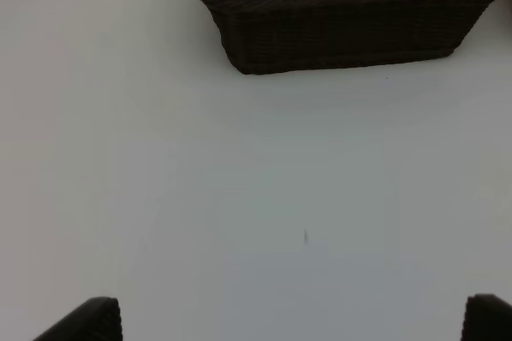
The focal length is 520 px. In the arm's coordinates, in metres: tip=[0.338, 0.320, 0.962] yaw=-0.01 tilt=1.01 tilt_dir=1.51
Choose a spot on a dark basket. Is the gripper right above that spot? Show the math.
Dark basket: at (342, 33)
Spot straight below the gripper: below the picture
Error right in the picture ≈ 0.076 m
Error up in the picture ≈ 0.345 m
Picture right, in the arm's axes = (cos(yaw), sin(yaw)) = (cos(-0.01), sin(-0.01)) = (1.000, -0.010)
Picture up, in the arm's axes = (-sin(yaw), cos(yaw)) = (0.010, 1.000)
Move = error right × picture right + error up × picture up = 0.076 × (1.000, -0.010) + 0.345 × (0.010, 1.000) = (0.079, 0.344) m
Goal = tip + move = (0.338, 0.320) + (0.079, 0.344) = (0.417, 0.664) m
Distance to move = √(0.079² + 0.344²) = 0.353 m
Lined up (within 0.02 m)? 0.353 ≥ 0.02, so no
